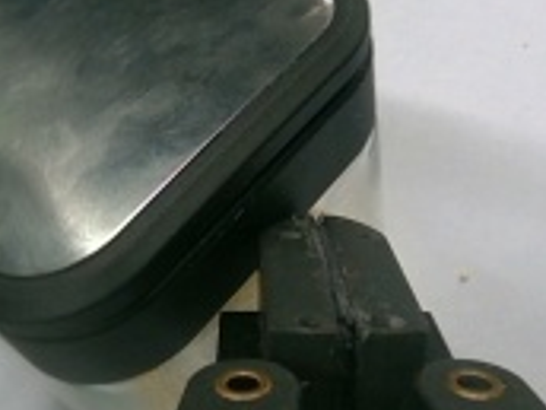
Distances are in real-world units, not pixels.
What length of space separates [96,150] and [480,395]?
0.226 feet

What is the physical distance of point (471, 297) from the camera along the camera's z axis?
6.56 inches

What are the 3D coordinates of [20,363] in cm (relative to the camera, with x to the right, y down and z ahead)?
(-6.7, 4.2, 18.0)

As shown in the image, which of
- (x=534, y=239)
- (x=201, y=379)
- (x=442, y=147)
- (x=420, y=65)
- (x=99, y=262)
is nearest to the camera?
(x=201, y=379)

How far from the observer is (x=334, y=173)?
4.16 inches

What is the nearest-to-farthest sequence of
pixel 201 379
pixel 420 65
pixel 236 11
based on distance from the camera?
pixel 201 379 < pixel 236 11 < pixel 420 65

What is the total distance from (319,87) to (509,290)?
85 mm

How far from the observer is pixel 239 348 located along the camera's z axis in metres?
0.086

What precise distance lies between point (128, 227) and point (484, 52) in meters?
0.155

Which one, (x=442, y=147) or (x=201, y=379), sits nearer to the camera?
(x=201, y=379)

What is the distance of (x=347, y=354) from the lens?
0.077 m

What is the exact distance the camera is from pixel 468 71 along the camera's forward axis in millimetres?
214

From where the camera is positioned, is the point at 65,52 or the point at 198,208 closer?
the point at 198,208

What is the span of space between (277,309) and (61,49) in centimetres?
6.9

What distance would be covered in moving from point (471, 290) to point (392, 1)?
11.7 cm

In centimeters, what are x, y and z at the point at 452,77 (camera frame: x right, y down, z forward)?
(5.5, -3.9, 21.4)

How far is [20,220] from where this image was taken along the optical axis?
10.4 centimetres

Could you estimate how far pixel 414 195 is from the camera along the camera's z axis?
189 mm

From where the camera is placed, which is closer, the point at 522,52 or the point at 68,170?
the point at 68,170

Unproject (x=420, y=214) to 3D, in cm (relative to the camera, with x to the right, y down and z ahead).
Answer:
(3.9, 0.3, 18.5)

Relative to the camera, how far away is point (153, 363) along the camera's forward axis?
0.097 m

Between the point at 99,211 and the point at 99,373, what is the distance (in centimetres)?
2.7

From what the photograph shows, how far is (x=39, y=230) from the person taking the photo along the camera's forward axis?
0.102 m
